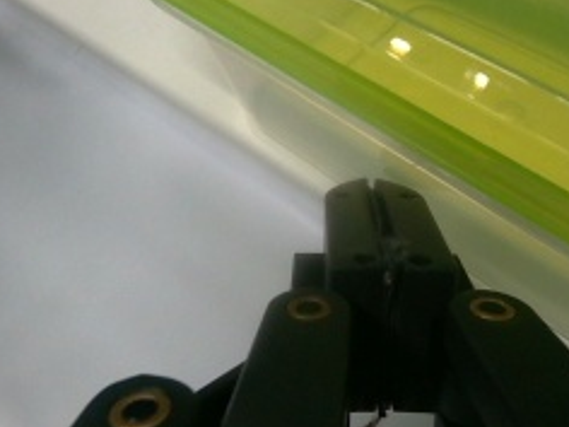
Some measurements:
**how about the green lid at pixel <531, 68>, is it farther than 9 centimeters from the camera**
Yes.

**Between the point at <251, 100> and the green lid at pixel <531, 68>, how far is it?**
8.8 centimeters.

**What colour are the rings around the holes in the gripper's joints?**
The rings are a brassy gold colour.

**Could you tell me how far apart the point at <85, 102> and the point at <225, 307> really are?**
9.1 centimeters.

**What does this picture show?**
A robotic gripper is beside a translucent plastic container with a shiny lid, on a plain pale surface.

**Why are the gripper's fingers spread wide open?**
They aren't spread wide open; the two fingers are nearly closed together.

